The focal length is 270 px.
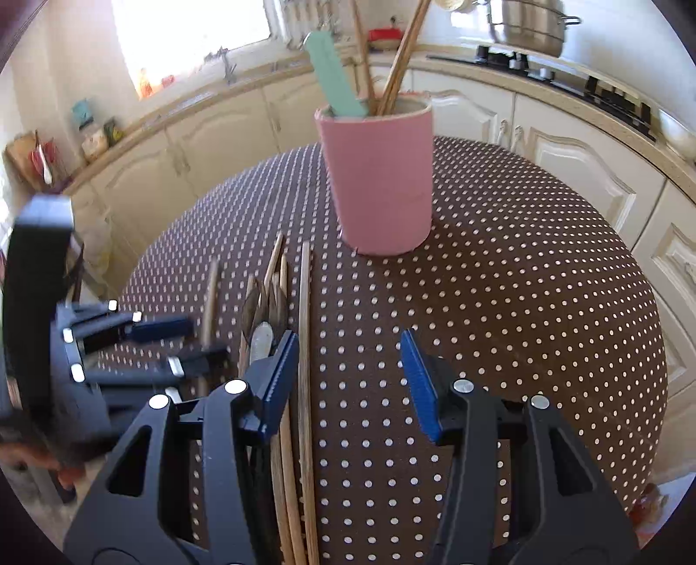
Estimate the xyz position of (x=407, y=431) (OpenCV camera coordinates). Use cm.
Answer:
(3.2, 8.9, 12.5)

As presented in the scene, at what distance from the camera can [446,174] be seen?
0.924 ft

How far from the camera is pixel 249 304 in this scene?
0.196m

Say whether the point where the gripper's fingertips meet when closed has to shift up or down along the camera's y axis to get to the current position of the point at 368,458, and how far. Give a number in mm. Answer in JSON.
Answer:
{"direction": "down", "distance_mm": 66}

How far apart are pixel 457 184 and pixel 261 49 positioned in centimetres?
160.4

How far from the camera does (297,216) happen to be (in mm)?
265

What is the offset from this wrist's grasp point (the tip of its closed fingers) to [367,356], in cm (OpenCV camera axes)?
(1.0, 1.8, 3.0)

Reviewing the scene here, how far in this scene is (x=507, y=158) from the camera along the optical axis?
11.77 inches

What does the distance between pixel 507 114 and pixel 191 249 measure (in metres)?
0.711

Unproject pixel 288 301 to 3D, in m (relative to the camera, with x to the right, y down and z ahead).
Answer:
(-0.045, 0.024, 0.195)

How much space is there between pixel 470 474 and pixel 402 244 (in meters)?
0.173

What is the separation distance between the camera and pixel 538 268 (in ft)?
0.584

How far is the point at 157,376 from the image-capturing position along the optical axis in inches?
4.13

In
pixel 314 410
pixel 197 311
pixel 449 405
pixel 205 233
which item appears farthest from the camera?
pixel 205 233

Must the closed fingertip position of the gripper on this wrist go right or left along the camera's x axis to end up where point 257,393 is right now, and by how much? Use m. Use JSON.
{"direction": "left", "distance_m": 0.030}

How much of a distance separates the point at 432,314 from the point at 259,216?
0.206 meters

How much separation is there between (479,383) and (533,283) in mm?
93

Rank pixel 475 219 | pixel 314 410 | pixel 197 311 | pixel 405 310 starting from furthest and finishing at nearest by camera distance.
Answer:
pixel 475 219, pixel 197 311, pixel 405 310, pixel 314 410

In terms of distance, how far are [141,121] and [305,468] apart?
177.7 cm

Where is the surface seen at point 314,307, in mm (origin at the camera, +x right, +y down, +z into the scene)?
(-24, 27, 189)

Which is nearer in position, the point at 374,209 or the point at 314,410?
the point at 314,410

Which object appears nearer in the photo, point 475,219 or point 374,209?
point 374,209

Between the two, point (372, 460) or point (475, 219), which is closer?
point (372, 460)

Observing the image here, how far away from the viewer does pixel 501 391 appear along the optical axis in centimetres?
12.7

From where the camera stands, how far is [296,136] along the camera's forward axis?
108.2 centimetres

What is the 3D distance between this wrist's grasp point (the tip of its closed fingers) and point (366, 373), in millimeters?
36

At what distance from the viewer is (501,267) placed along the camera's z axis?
0.608 ft
